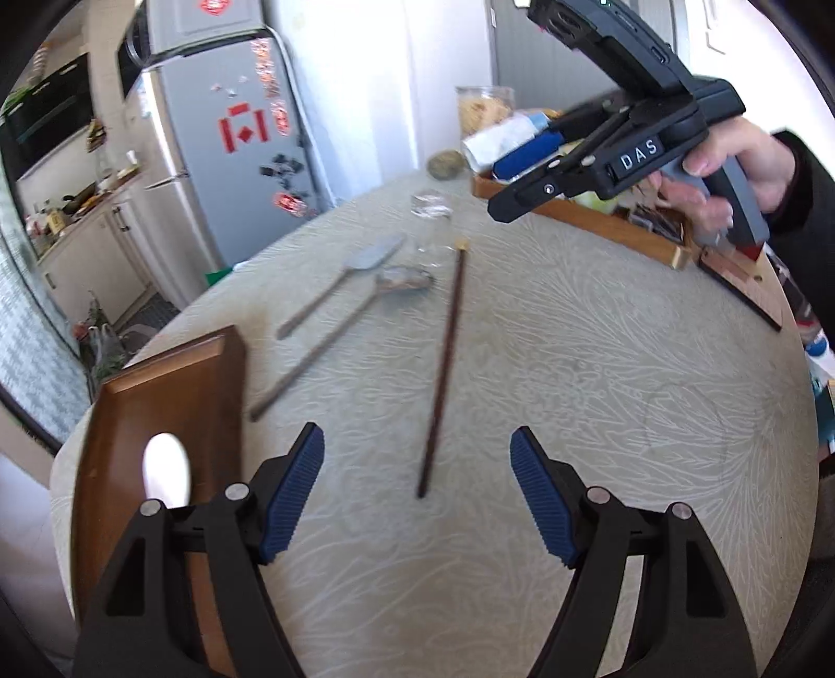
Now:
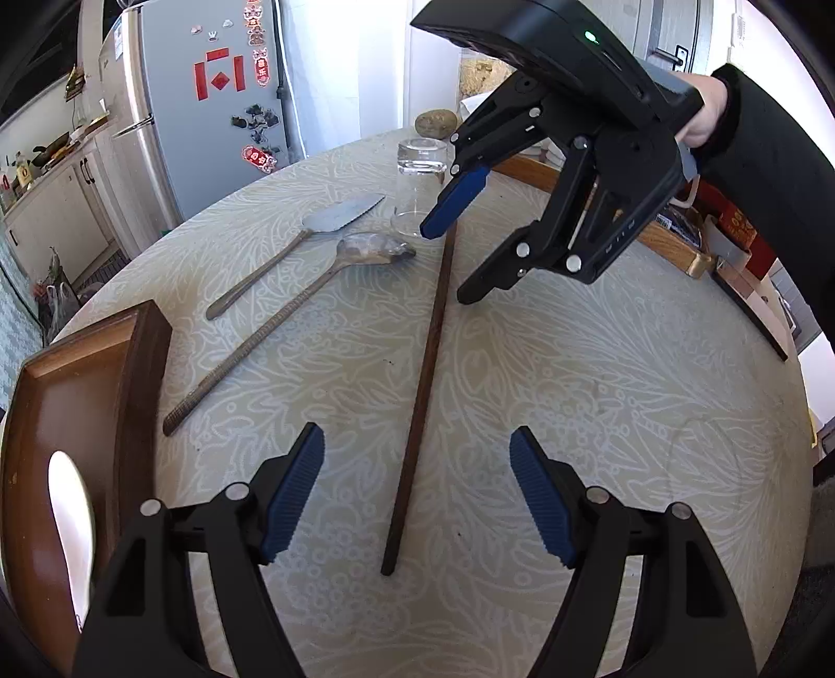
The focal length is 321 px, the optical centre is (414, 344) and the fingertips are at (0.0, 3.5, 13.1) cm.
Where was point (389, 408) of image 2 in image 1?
[419, 387]
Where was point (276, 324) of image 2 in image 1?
[333, 338]
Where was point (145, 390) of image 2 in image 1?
[233, 391]
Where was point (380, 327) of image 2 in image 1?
[411, 334]
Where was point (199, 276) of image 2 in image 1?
[265, 307]
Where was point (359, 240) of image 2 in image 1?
[391, 273]
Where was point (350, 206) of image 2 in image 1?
[381, 246]
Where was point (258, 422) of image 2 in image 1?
[326, 404]
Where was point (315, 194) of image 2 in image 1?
[351, 238]
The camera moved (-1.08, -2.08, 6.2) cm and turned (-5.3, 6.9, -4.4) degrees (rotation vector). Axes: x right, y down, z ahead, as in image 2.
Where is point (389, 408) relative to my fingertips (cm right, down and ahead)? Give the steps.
In image 1: (419, 387)
Lens distortion: small
Corrected for the turn = (419, 387) rotated by (5.3, -6.9, 4.4) degrees = (378, 356)
Parallax in y = 356 − 408 = -52 px
Pixels from centre = 356 − 344 = 12 px
Depth = (focal length × move down − pixels from centre × move ahead) ÷ parallax = (321 × (-2.08) − 12 × 6.2) ÷ (-52) = (-667.68 − 74.4) ÷ (-52) = -742.08 ÷ (-52) = 14.3 cm
Right of the camera = (x − centre x) × depth ÷ focal length = (389 − 414) × 14.3 ÷ 321 = -1.1 cm
Down from the camera = (y − centre y) × depth ÷ focal length = (408 − 344) × 14.3 ÷ 321 = 2.9 cm
Offset = (right, down, depth) − fingertips = (-1.1, 2.9, 14.3) − (0.0, 3.5, 13.1) = (-1.1, -0.6, 1.2) cm
Would the fingertips close on that exact spot? maybe
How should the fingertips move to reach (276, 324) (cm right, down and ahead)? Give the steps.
In image 1: (333, 338)
Lens distortion: small
Corrected for the turn = (333, 338) rotated by (5.3, -6.9, 4.4) degrees = (292, 299)
Parallax in y = 299 − 324 = -25 px
Pixels from centre = 299 − 344 = -45 px
Depth = (focal length × move down − pixels from centre × move ahead) ÷ parallax = (321 × (-2.08) − (-45) × 6.2) ÷ (-25) = (-667.68 − (-279)) ÷ (-25) = -388.68 ÷ (-25) = 15.5 cm
Right of the camera ≈ -7.2 cm
Down from the camera ≈ -1.0 cm
Offset = (right, down, depth) − fingertips = (-7.2, -1.0, 15.5) − (0.0, 3.5, 13.1) = (-7.2, -4.5, 2.4) cm
Would the fingertips close on that exact spot? no
